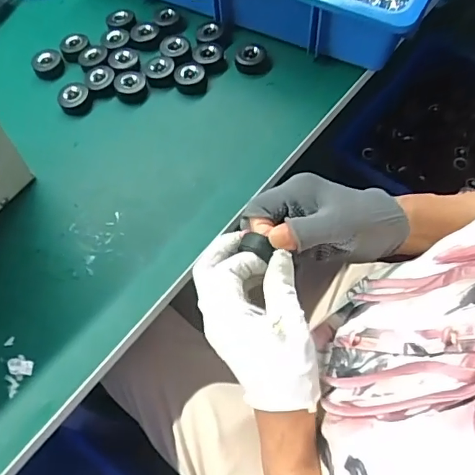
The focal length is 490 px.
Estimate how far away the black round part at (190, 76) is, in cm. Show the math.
Edges: (192, 61), (192, 95)
Actual size ≈ 4.0 cm
Apparent size = 95 - 61 = 34 px
Distance = focal length * actual size / apparent size = 490 * 4.0 / 34 = 57.6 cm
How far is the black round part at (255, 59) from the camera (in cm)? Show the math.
Edges: (234, 59), (270, 59)
Actual size ≈ 4.3 cm
Apparent size = 270 - 234 = 36 px
Distance = focal length * actual size / apparent size = 490 * 4.3 / 36 = 58.5 cm
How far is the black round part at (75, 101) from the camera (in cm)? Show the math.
Edges: (57, 99), (92, 99)
Actual size ≈ 4.2 cm
Apparent size = 92 - 57 = 35 px
Distance = focal length * actual size / apparent size = 490 * 4.2 / 35 = 58.8 cm
